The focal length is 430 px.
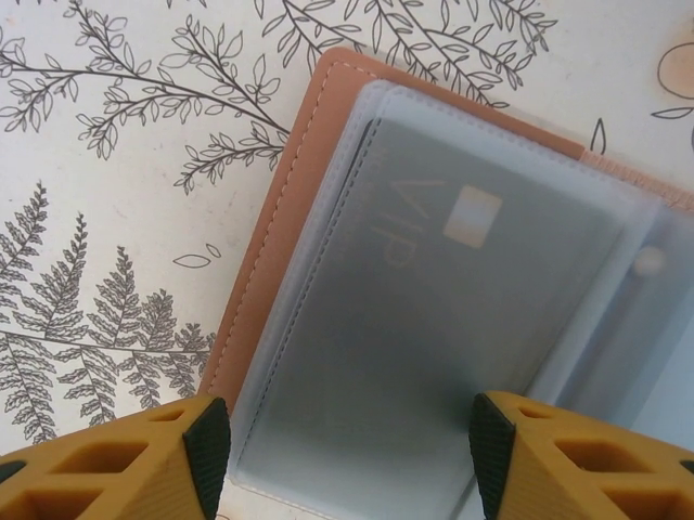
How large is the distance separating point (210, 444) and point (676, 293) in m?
0.100

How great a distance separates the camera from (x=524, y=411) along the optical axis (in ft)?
0.266

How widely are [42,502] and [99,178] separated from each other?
7.3 cm

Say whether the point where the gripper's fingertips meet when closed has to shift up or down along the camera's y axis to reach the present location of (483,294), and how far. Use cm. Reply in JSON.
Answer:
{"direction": "up", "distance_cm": 2.7}

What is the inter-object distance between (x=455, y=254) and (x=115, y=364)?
0.092 meters

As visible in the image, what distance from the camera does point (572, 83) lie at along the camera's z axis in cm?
9.0

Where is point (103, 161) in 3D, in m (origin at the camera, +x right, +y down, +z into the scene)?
(-0.060, -0.024, 0.103)

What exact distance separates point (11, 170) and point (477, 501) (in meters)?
0.141

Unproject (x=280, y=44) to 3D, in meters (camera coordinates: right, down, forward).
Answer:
(-0.015, -0.048, 0.095)

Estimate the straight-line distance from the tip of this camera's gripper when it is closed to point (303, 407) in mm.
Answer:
12

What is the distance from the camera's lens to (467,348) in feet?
0.307

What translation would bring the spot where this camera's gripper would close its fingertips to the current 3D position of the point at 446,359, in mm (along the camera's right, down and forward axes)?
(21, -12, 1)

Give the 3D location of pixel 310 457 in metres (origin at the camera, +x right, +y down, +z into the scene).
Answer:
(-0.009, 0.047, 0.101)

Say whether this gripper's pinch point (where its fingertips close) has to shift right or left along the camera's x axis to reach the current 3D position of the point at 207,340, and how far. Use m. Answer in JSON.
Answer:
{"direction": "left", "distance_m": 0.036}

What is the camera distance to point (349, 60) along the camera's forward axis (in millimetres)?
93

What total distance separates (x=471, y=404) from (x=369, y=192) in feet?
0.173

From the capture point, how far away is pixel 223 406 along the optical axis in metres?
0.091

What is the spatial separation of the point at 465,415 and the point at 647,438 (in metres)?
0.036

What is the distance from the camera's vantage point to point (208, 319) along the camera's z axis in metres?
0.107

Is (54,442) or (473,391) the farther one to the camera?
(473,391)

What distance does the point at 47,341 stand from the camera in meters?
0.113

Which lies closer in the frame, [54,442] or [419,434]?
[54,442]

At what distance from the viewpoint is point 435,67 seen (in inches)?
3.62

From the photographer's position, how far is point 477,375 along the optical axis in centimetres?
9.5
